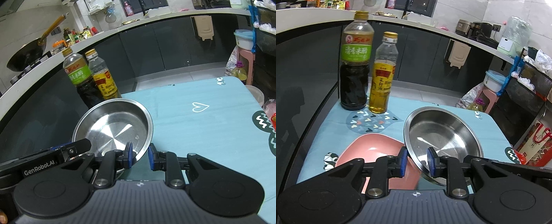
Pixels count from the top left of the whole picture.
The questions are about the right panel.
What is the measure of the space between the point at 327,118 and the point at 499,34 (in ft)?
5.96

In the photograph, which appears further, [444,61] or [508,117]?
[444,61]

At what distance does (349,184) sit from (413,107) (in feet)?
1.26

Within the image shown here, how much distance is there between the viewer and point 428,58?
140.2 centimetres

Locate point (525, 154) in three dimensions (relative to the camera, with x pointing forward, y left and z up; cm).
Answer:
(78.7, -82.0, -30.4)

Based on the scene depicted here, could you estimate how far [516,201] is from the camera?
42mm

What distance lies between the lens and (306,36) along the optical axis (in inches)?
10.32

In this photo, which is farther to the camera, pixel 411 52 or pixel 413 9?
pixel 413 9

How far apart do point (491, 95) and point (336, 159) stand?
45.82 inches

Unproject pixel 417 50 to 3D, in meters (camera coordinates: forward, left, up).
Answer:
(1.338, -0.034, 0.609)

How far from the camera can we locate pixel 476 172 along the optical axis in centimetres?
7.6

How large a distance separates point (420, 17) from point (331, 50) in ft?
4.94

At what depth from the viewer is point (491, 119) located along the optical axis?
1.683 ft

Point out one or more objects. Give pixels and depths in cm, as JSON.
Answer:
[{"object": "red gift bag", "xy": [537, 145], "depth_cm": 71.3}, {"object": "yellow oil bottle", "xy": [382, 80], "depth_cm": 32.4}, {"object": "shallow steel bowl", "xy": [445, 133], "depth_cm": 21.3}, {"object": "pink plate", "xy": [370, 149], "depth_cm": 26.5}, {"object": "dark vinegar bottle", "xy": [355, 69], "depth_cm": 30.2}, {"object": "round patterned mat", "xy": [370, 120], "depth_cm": 34.9}]

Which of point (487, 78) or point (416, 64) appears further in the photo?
point (416, 64)

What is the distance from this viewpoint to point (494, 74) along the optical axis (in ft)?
3.37

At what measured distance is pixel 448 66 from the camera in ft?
4.80

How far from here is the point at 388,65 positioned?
1.005 feet
